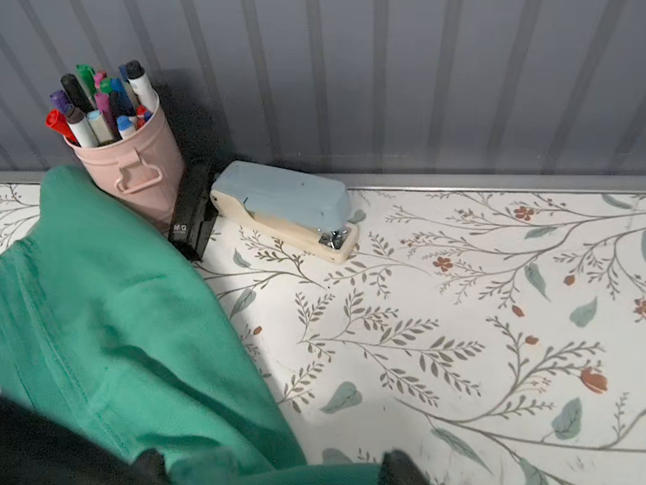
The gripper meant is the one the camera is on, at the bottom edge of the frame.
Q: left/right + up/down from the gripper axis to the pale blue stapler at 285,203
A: Shift 0.4 centimetres to the right and 5.6 centimetres down.
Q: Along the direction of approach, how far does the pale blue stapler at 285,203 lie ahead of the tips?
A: 28.4 centimetres or so.
